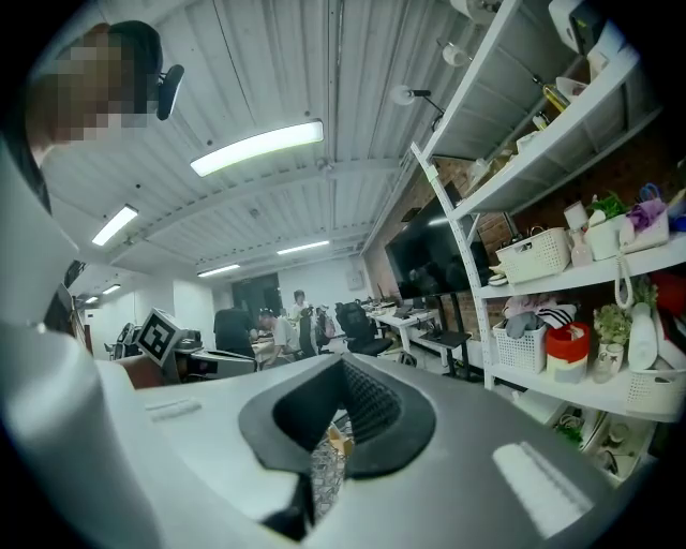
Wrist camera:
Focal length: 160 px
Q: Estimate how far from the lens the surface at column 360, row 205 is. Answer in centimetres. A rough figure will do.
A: approx. 314 centimetres
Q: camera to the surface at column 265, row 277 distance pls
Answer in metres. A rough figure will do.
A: approx. 4.51 metres
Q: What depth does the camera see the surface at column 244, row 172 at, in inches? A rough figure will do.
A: approx. 65 inches
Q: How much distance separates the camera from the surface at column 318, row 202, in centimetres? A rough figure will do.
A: approx. 273 centimetres
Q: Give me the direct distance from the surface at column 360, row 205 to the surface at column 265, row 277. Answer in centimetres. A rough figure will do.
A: approx. 334 centimetres
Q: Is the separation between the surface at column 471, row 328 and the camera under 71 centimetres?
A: no
